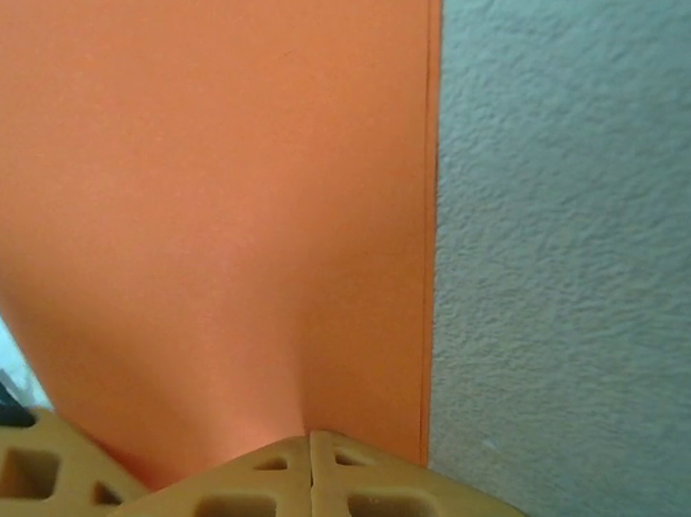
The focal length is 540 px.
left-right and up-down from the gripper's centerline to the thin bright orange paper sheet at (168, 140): 2.3 cm to the left, 5.3 cm up
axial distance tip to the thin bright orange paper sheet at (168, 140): 1.1 cm
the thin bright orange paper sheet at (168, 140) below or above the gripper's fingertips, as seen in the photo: above
